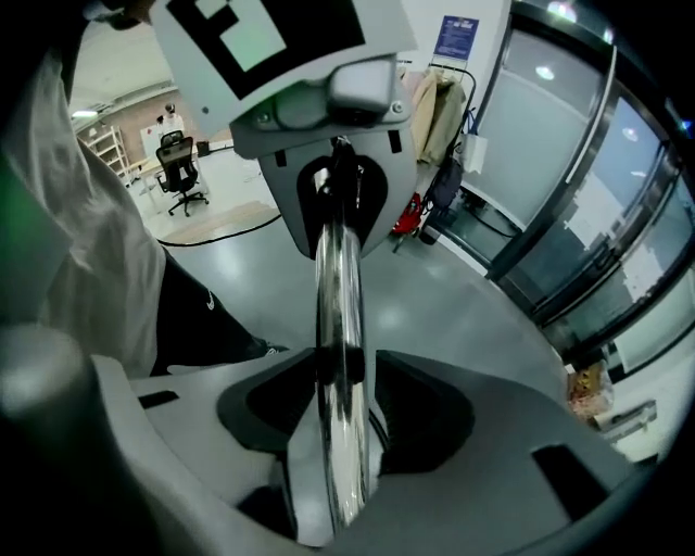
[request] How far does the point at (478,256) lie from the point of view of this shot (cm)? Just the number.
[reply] 156.2
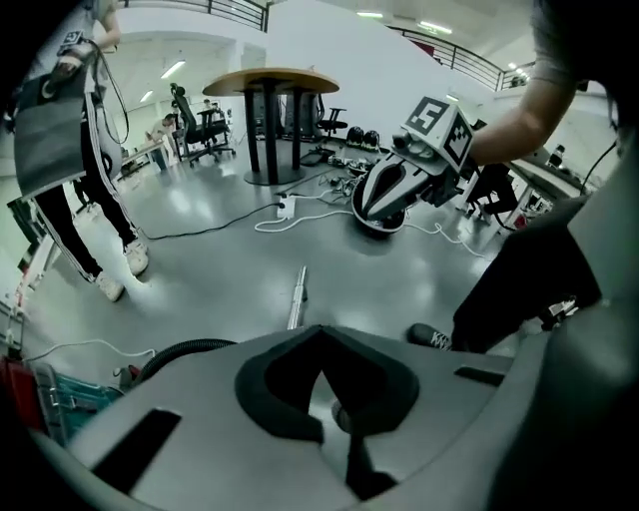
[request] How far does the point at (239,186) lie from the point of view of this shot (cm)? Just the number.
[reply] 104.9
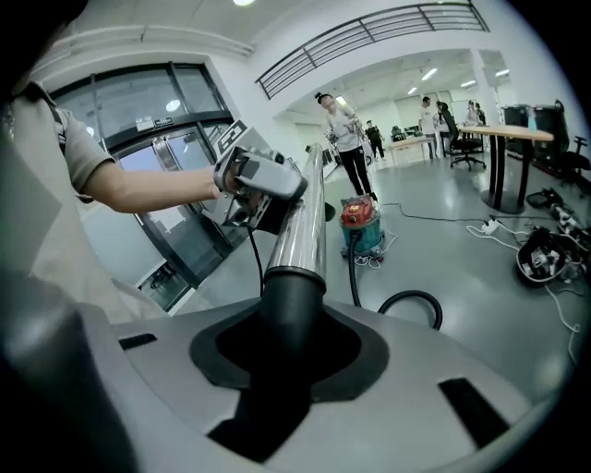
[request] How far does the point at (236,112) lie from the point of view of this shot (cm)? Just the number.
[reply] 248.3
